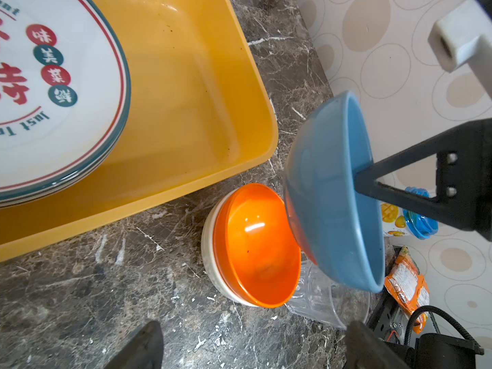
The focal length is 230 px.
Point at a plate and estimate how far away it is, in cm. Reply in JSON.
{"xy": [31, 76], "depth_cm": 17.7}
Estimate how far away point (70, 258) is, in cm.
19.2
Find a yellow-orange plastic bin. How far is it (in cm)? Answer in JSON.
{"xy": [201, 128], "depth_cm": 29.5}
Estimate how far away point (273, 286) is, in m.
0.241
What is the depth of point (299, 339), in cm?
32.3
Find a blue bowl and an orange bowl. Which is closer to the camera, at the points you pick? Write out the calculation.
Blue bowl: pixel (336, 218), depth ≈ 10.8 cm
Orange bowl: pixel (256, 247), depth ≈ 27.0 cm
Depths: 10.8 < 27.0
Closer to the camera: blue bowl
